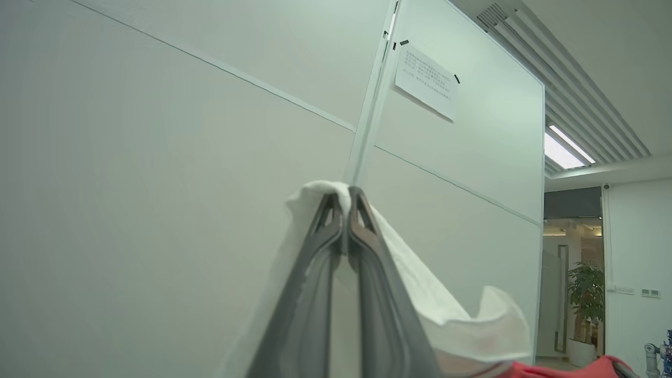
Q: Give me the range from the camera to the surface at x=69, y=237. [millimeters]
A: About 371mm.
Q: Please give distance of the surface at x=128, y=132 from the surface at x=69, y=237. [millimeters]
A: About 185mm.
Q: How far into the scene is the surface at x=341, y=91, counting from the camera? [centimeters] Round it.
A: About 61cm.
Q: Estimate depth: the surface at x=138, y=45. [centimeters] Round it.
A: About 44cm.
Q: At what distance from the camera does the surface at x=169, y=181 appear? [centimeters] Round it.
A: About 44cm.
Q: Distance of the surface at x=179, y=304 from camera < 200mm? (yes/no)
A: No.
